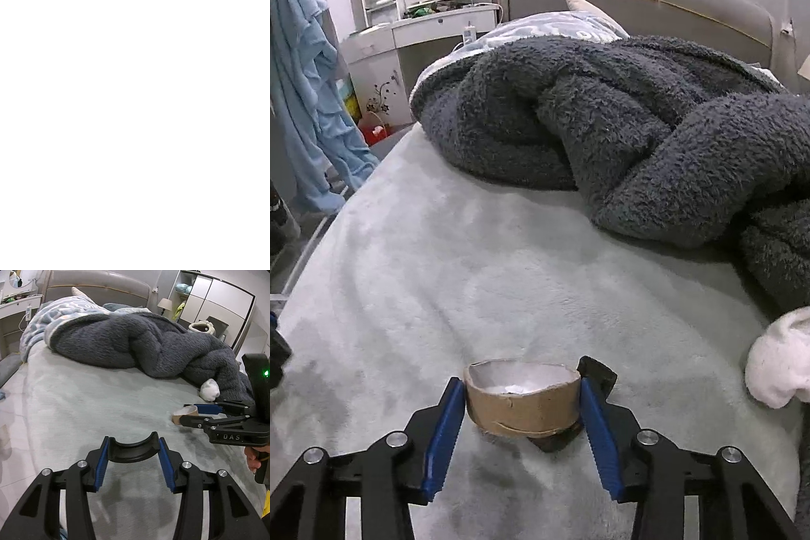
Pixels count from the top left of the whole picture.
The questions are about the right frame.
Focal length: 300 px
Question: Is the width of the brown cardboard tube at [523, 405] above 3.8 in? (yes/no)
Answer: No

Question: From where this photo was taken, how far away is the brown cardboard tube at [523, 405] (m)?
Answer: Maybe 0.104 m.

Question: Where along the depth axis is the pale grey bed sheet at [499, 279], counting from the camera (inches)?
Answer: Maybe 7.4 in.

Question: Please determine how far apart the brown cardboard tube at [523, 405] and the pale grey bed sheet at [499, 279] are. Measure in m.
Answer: Roughly 0.100 m in a straight line.

